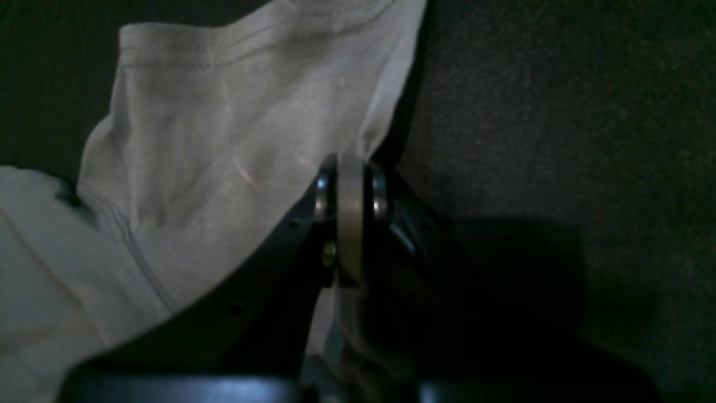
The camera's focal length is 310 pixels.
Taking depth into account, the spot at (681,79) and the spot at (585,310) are 83 mm apart.
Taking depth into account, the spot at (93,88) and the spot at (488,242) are 260 mm apart.
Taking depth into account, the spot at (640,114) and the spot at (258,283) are 131 mm apart.
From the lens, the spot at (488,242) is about 118 mm away.
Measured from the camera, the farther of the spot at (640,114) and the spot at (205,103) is the spot at (205,103).
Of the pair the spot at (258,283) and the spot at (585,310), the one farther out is the spot at (585,310).
